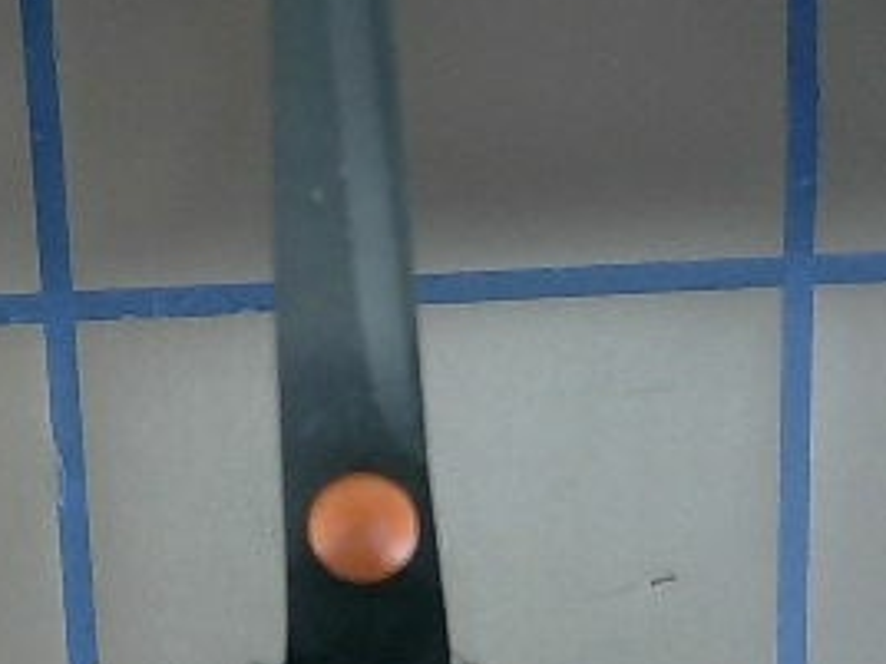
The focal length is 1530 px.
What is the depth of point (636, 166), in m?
0.487
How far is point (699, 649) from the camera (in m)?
0.511
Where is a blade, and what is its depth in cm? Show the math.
Pixel: (365, 642)
Endpoints: (276, 187), (401, 183)
Size in pixels = √((401 − 276)² + (187 − 183)²) = 125 px
Real size ≈ 1.2 cm
Distance from the camera = focal length × real size ÷ size in pixels = 1530 × 1.2 ÷ 125 = 14.7 cm
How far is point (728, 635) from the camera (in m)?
0.511
